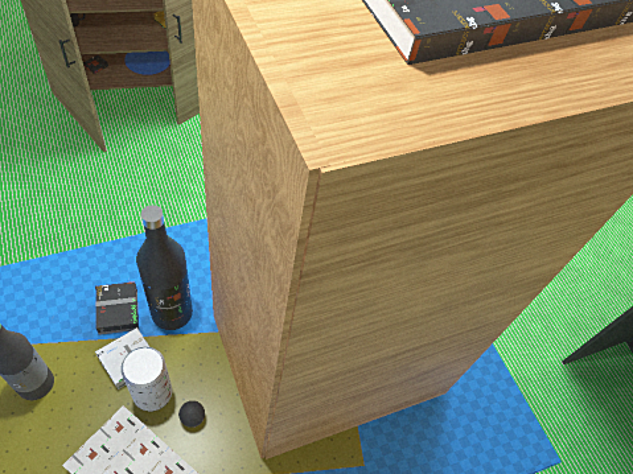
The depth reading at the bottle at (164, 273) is 86 cm.
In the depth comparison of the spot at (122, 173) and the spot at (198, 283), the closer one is the spot at (198, 283).
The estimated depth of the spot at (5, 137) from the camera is 232 cm.
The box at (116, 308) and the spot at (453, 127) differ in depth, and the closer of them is the spot at (453, 127).
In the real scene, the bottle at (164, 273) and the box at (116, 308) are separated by 20 cm, point to point.
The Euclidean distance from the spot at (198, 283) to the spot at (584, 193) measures 74 cm.
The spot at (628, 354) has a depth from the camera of 210 cm.
